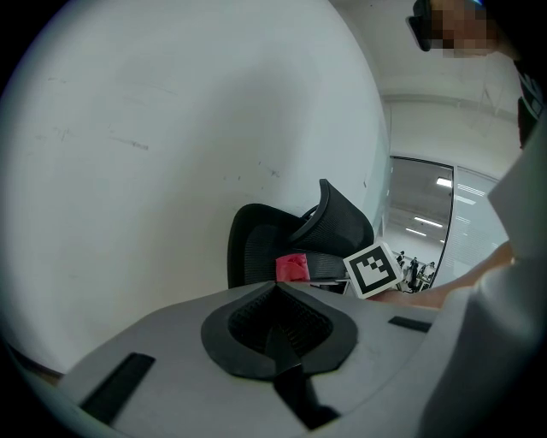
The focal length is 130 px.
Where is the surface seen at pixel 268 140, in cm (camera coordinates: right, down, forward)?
(-1.3, -17.9, 27.4)

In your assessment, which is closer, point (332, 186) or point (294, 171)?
point (332, 186)

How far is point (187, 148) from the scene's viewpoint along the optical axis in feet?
0.585

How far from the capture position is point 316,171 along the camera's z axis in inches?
16.10

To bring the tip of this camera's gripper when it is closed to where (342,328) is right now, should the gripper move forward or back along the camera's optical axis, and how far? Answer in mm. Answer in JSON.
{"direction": "back", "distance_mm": 65}

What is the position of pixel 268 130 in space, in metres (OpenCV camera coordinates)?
(-0.013, -0.203, 0.266)

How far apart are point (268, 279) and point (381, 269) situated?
0.212 metres

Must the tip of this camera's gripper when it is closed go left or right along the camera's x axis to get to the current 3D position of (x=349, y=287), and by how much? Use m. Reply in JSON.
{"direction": "right", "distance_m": 0.103}

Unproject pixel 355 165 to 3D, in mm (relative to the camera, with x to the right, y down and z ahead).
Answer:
(453, -293, 626)

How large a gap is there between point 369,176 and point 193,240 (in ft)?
3.795

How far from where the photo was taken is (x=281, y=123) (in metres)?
0.282

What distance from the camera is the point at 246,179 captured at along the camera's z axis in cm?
26.3

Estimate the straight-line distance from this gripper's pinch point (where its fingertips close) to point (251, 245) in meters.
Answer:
0.143

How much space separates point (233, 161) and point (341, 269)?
0.475 metres

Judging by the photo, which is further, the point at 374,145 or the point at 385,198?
the point at 385,198

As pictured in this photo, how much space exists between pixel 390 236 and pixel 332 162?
749.5cm

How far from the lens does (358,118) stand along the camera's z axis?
563 mm

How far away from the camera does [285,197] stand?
1.132ft

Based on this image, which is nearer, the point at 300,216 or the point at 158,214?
the point at 158,214

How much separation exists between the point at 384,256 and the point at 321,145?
0.399 metres

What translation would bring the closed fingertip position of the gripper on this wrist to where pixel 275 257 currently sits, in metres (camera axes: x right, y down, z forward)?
(-0.005, 0.036, 0.167)

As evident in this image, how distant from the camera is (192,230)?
0.699ft

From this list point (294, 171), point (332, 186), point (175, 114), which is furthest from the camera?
point (294, 171)

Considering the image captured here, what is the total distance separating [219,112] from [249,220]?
21.5cm

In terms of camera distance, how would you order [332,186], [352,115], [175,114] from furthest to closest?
[352,115], [332,186], [175,114]

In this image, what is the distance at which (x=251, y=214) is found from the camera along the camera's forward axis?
23.7 centimetres

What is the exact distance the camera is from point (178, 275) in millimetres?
203
